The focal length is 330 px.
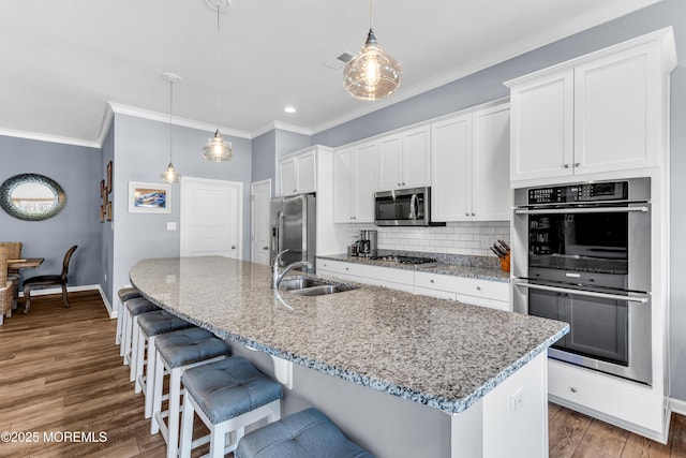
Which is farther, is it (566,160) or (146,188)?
(146,188)

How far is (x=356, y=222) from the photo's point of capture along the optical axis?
14.0 feet

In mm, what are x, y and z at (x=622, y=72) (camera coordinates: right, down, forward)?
(1685, -944, 2012)

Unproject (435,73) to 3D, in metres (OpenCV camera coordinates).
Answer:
(0.97, -1.63, 3.50)

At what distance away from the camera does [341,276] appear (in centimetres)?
403

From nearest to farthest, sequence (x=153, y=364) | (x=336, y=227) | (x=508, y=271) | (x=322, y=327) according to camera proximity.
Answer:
(x=322, y=327) → (x=153, y=364) → (x=508, y=271) → (x=336, y=227)

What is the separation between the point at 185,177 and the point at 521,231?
457 cm

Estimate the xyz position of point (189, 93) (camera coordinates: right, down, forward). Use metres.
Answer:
(-1.87, -1.64, 4.05)

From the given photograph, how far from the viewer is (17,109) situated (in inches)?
184

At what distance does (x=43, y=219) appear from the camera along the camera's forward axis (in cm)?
601

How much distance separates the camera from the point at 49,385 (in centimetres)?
265

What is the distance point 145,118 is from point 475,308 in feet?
16.4

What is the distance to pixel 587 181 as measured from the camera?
2.13 meters

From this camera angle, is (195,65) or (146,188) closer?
(195,65)

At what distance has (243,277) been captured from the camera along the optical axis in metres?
2.33

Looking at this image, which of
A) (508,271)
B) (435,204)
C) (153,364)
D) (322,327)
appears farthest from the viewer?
(435,204)

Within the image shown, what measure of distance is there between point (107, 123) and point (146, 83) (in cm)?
180

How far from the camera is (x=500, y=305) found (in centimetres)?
256

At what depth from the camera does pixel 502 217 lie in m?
2.82

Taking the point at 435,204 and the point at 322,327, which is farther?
the point at 435,204

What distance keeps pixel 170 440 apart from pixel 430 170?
293cm

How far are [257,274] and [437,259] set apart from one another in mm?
2045

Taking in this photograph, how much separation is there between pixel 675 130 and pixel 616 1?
3.33 feet
